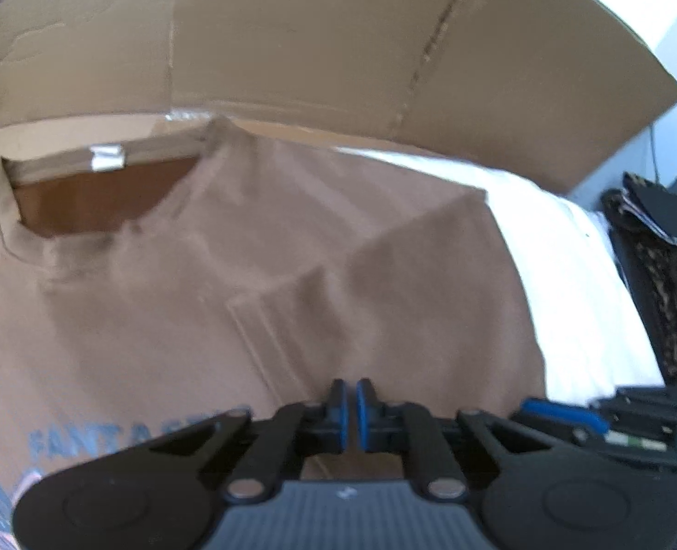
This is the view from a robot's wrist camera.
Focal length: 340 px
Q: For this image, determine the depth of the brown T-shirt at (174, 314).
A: 6.1 in
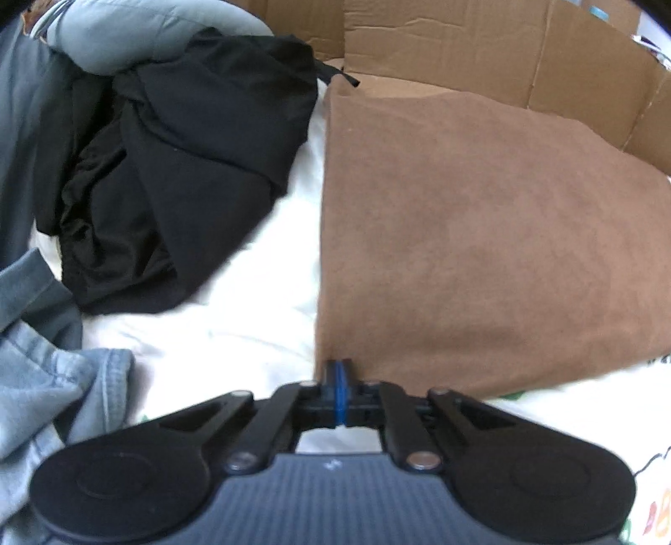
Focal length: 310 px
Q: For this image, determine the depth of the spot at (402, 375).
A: 6.3 in
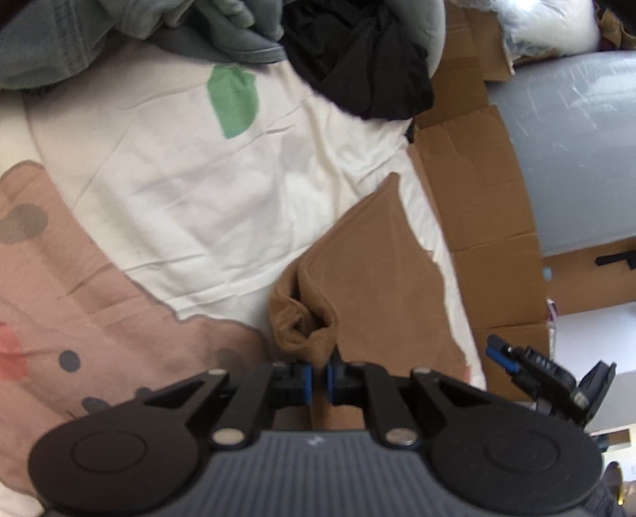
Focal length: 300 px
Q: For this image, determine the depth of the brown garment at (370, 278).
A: 11.4 in
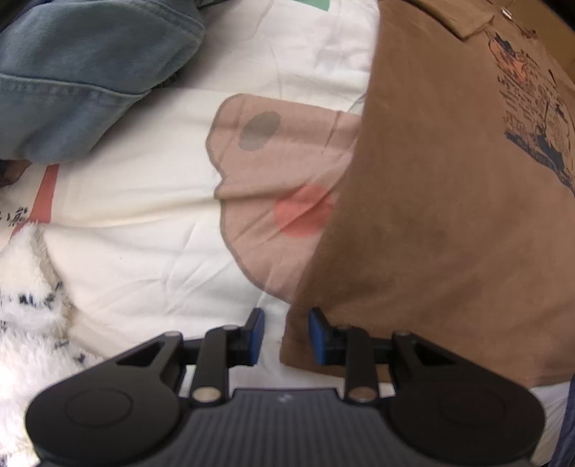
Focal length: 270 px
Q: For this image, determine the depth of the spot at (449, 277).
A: 6.6 in
